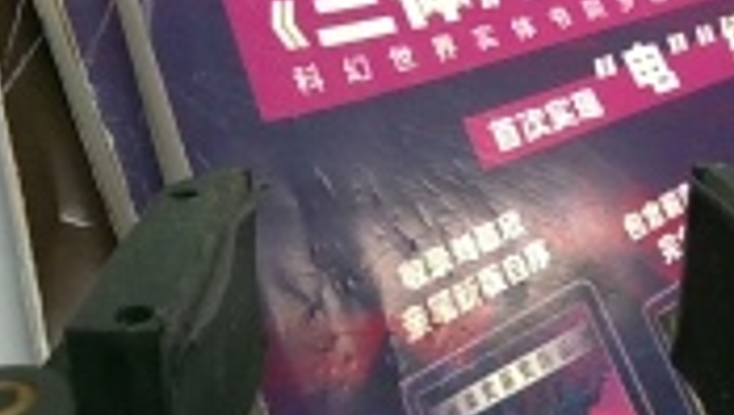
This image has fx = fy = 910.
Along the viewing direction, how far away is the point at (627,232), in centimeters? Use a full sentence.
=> The point at (627,232) appears at a camera distance of 16.2 centimeters.
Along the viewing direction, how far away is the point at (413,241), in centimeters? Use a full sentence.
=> The point at (413,241) appears at a camera distance of 14.4 centimeters.
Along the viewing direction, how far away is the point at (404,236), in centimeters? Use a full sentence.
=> The point at (404,236) appears at a camera distance of 14.4 centimeters.
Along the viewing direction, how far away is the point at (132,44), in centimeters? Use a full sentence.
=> The point at (132,44) appears at a camera distance of 14.4 centimeters.
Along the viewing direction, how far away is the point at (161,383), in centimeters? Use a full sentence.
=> The point at (161,383) appears at a camera distance of 7.0 centimeters.
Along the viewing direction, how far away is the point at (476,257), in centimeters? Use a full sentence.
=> The point at (476,257) appears at a camera distance of 14.8 centimeters.
